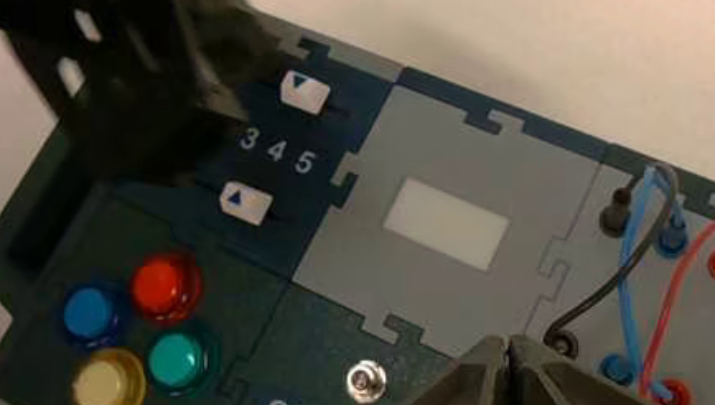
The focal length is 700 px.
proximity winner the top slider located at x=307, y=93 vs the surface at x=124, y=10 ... surface at x=124, y=10
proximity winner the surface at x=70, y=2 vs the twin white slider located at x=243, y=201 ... surface at x=70, y=2
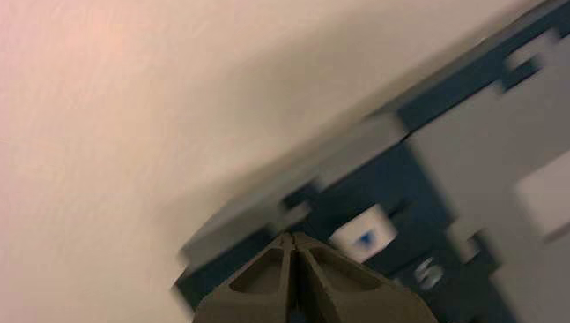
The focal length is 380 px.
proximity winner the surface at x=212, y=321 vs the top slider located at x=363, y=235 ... surface at x=212, y=321
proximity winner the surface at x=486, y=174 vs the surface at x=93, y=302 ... surface at x=486, y=174
